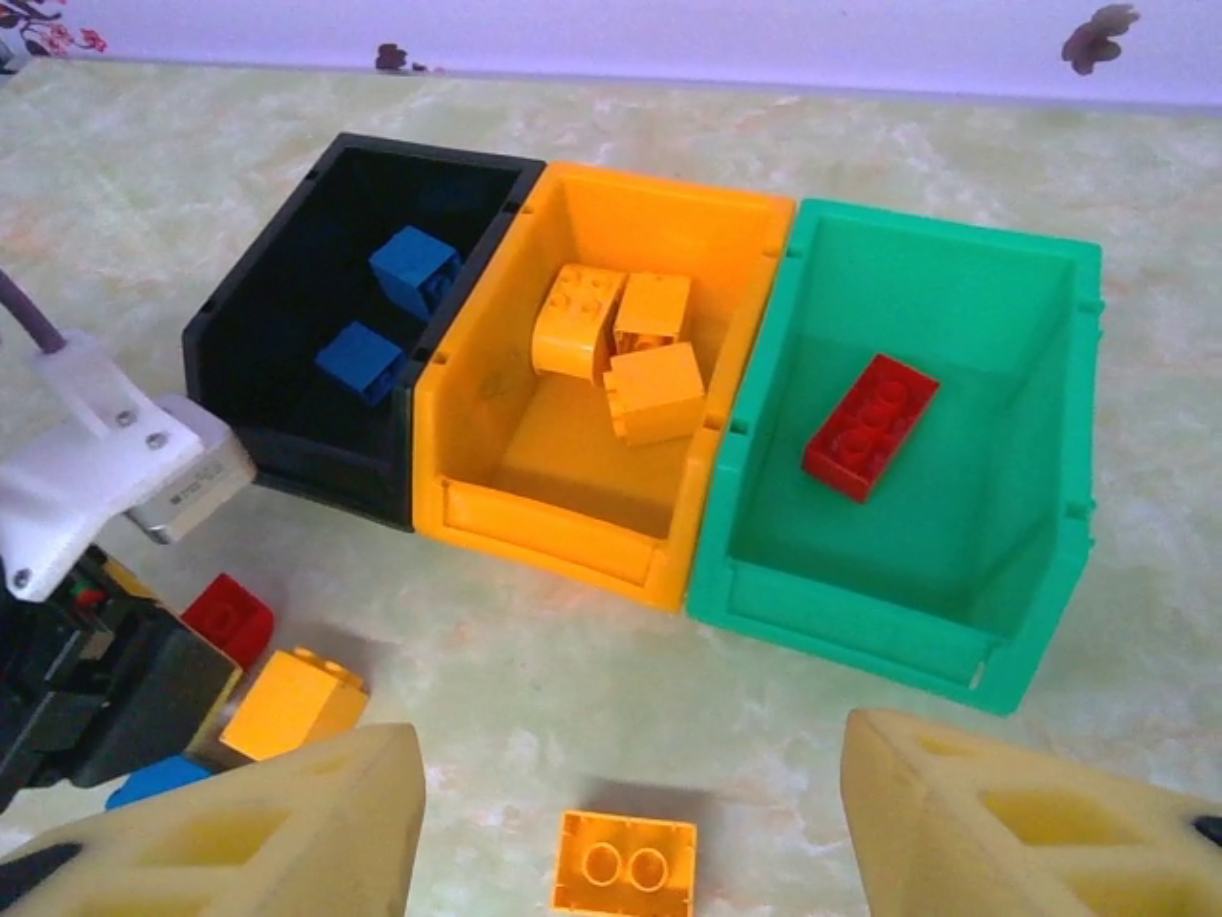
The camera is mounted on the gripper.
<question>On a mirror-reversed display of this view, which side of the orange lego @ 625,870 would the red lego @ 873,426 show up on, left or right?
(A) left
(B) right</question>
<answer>A</answer>
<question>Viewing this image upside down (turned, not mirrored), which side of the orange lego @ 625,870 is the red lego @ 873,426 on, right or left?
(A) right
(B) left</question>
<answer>B</answer>
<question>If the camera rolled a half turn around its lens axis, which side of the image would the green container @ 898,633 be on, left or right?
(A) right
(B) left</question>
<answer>B</answer>
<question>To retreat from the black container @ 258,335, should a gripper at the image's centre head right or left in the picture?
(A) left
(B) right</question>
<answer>B</answer>
